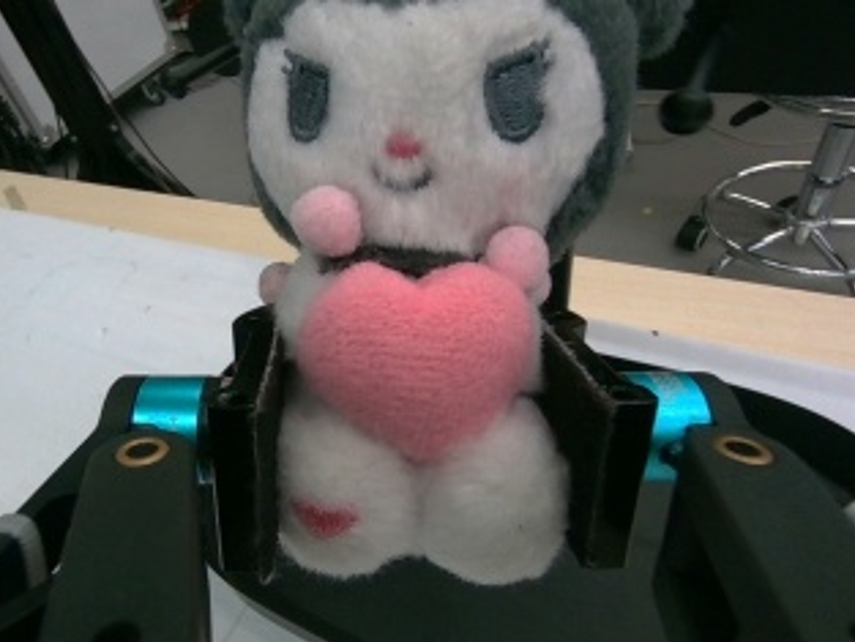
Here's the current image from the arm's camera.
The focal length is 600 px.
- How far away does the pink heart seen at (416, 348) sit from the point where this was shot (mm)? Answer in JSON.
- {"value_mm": 74}
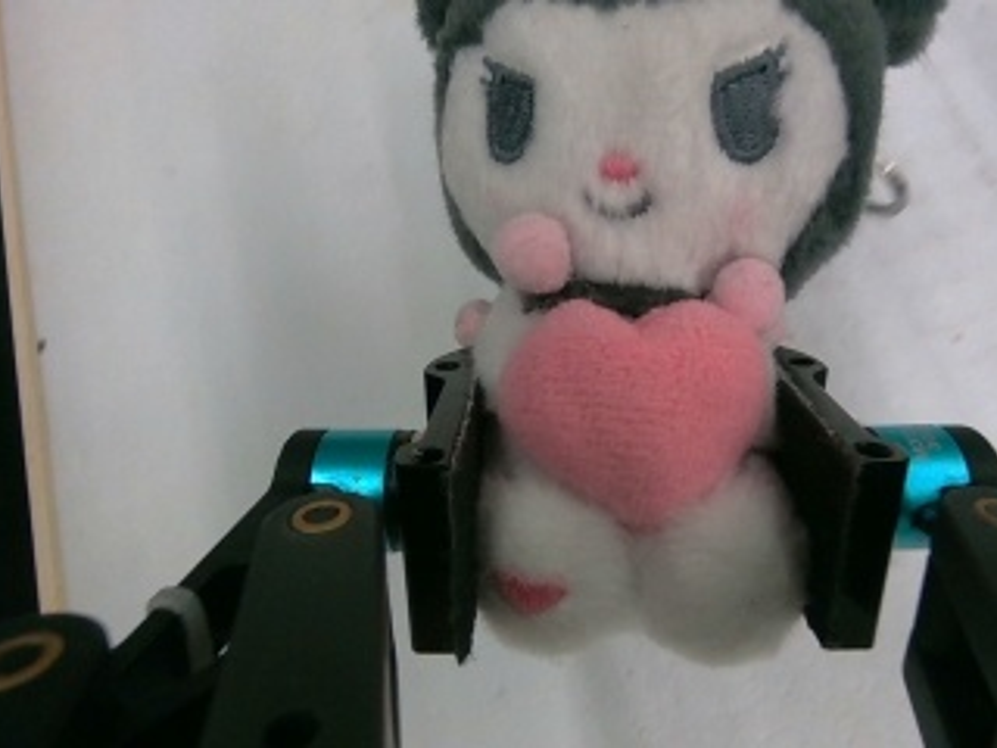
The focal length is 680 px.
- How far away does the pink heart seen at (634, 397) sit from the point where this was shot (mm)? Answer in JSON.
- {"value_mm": 74}
